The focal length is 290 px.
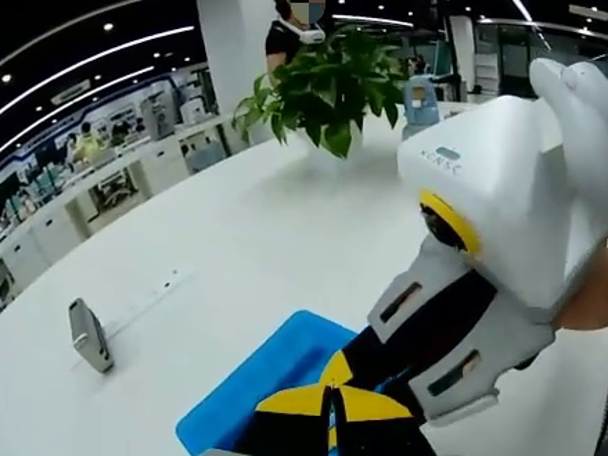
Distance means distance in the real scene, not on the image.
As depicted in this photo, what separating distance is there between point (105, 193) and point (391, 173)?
4.565m

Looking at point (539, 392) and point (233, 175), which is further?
point (233, 175)

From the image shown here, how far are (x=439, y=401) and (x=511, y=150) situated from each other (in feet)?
0.326

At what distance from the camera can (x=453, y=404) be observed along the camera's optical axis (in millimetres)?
90

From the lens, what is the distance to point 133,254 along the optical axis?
0.592 m

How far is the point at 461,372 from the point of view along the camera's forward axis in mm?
98

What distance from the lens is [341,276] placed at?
379 millimetres

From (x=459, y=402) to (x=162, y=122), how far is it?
3274 mm

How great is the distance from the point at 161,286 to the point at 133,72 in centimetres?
550.2

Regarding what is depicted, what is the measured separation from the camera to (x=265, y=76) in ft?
2.085

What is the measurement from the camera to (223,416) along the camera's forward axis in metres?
0.212

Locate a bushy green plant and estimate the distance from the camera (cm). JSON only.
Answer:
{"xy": [328, 93], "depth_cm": 48.3}

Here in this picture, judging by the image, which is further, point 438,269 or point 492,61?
point 492,61

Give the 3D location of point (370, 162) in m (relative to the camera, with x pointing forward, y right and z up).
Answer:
(0.702, 0.163, 0.163)

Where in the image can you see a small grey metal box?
(89, 336)

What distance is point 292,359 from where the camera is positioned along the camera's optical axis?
0.873 ft

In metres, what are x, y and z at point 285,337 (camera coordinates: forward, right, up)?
(0.258, -0.018, -0.101)

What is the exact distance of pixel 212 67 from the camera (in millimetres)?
2866

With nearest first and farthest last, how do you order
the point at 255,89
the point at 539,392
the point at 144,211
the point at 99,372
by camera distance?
the point at 539,392 < the point at 99,372 < the point at 255,89 < the point at 144,211
